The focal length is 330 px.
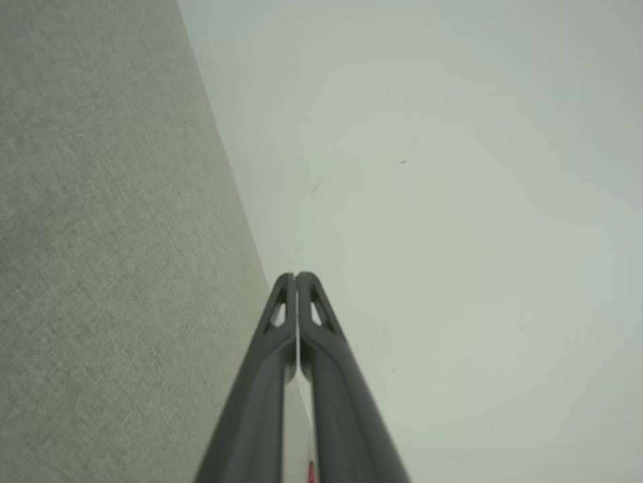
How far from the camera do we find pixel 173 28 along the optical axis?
0.269 meters

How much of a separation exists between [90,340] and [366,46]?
1.552 feet

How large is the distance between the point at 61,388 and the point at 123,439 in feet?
0.155

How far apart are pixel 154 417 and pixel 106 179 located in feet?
0.436

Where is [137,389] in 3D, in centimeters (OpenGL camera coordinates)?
(-9.7, -7.8, -16.8)

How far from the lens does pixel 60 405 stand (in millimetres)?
126

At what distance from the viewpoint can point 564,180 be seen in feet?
1.648

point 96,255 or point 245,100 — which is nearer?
point 96,255

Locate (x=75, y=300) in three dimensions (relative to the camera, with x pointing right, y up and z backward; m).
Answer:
(-0.109, -0.026, -0.137)

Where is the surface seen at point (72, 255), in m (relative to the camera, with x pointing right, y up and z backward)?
(-0.111, -0.006, -0.137)

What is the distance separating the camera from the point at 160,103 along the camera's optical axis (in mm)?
221

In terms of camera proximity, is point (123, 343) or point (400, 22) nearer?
point (123, 343)

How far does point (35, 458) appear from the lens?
0.115 m

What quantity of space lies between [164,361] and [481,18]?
0.516 metres

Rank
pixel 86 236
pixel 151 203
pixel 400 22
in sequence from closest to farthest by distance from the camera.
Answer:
pixel 86 236, pixel 151 203, pixel 400 22

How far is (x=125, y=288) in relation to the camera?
16.6 cm

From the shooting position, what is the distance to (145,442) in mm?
170

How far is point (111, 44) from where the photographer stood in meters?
0.176

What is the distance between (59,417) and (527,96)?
1.876 ft

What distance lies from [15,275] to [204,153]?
0.192 metres

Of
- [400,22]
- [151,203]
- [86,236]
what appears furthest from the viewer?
[400,22]

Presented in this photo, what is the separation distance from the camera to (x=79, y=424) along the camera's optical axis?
13.4cm

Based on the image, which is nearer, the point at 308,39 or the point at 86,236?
the point at 86,236
